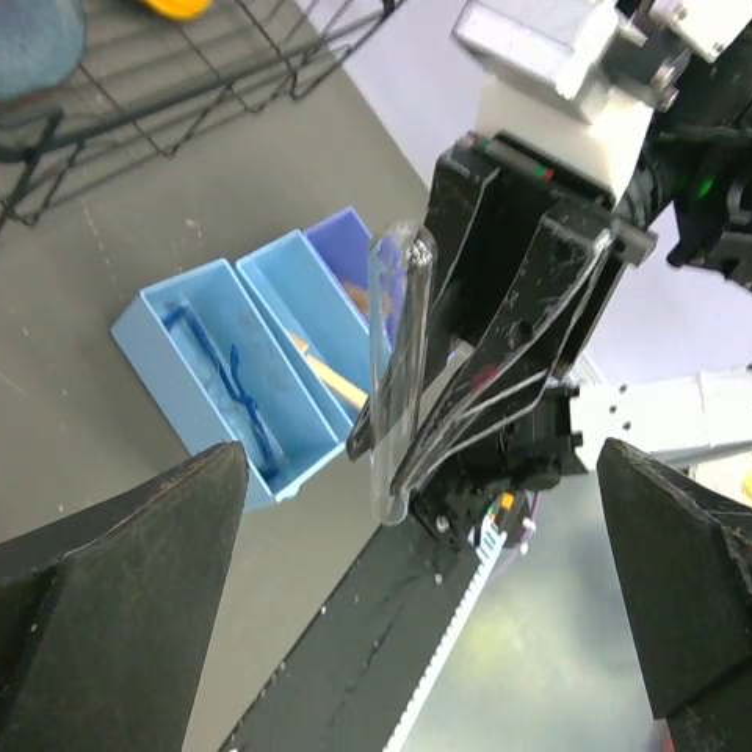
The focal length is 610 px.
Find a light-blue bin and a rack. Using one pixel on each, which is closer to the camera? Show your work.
Light-blue bin: at (179, 375), depth: about 41.5 cm
Rack: at (159, 82), depth: about 54.5 cm
Depths: 41.5 < 54.5
Closer: light-blue bin
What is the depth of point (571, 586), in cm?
70.4
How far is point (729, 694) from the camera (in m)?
0.085
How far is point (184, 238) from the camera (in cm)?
51.7
